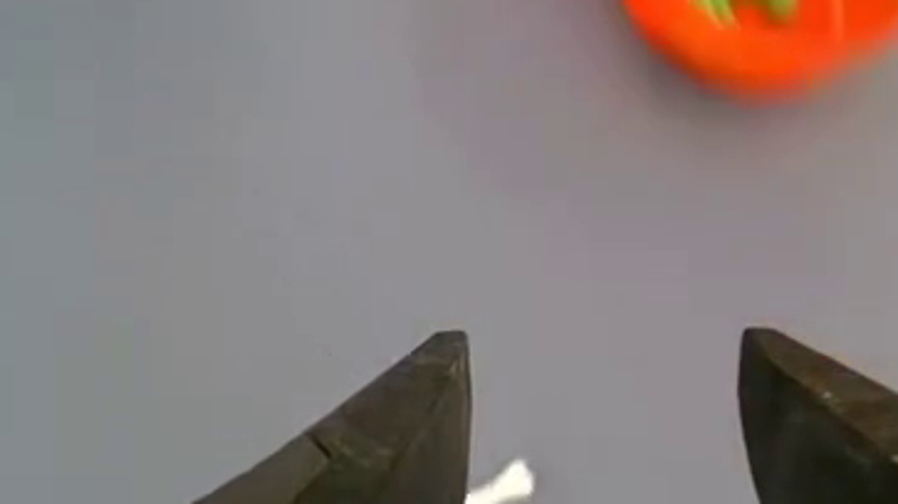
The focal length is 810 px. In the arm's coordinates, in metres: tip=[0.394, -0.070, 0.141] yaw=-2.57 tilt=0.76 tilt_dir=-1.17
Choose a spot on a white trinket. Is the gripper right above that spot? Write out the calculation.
White trinket: pixel (498, 495)
Going straight down, the gripper lands at: (484, 483)
Gap right in the image ≈ 0.004 m
Gap up in the image ≈ -0.003 m
Image right, in the arm's axes = (cos(yaw), sin(yaw)) = (cos(-2.57), sin(-2.57)) = (-0.841, -0.541)
Image up, in the arm's axes = (-sin(yaw), cos(yaw)) = (0.541, -0.841)
Move = gap right × image right + gap up × image up = 0.004 × (-0.841, -0.541) + (-0.003) × (0.541, -0.841) = (-0.005, 0.000) m
Target = tip + move = (0.394, -0.070) + (-0.005, 0.000) = (0.389, -0.070) m
Distance to move = √((-0.005)² + 0.000²) = 0.005 m
Lined up (within 0.02 m)? 0.005 < 0.02, so yes
